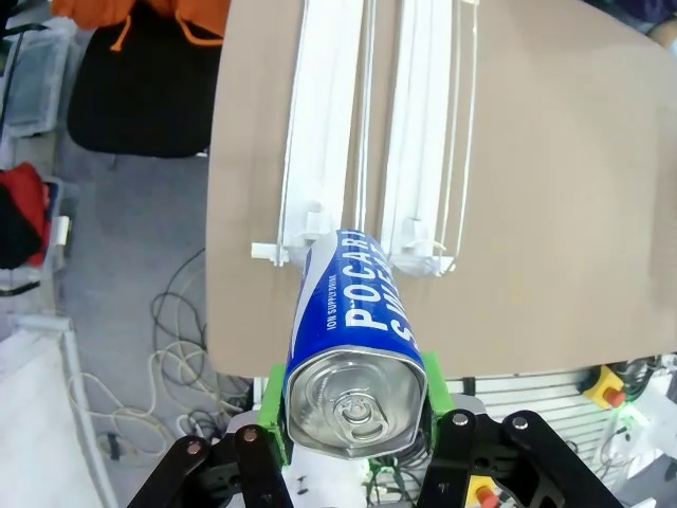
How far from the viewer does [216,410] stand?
4.834ft

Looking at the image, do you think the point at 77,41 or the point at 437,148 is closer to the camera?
the point at 437,148

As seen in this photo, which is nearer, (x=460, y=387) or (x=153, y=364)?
(x=460, y=387)

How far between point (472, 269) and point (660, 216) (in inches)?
15.84

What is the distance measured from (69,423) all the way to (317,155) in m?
1.725

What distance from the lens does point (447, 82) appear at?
422 mm

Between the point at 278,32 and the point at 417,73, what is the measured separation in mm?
175

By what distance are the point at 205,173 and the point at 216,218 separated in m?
0.986

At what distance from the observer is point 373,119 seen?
426 mm

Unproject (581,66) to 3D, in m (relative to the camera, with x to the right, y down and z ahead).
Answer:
(0.353, -0.311, 0.439)

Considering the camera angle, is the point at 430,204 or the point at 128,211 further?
the point at 128,211

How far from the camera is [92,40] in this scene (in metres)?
0.758

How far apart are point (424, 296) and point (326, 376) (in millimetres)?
384

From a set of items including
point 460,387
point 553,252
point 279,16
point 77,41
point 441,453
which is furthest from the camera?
point 77,41

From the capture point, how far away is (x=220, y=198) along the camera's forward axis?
0.426 m

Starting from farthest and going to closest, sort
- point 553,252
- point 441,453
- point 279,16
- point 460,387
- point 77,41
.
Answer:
point 77,41 > point 460,387 > point 553,252 > point 279,16 > point 441,453

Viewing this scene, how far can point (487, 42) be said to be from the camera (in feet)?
1.379

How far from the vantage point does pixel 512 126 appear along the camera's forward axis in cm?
44.8

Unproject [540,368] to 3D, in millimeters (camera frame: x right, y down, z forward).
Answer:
(302, 148, 533)

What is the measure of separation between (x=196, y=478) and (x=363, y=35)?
469 millimetres

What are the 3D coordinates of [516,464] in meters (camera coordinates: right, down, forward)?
(0.049, 0.054, 0.093)

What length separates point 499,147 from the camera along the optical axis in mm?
453

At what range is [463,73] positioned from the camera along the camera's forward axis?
0.427 metres
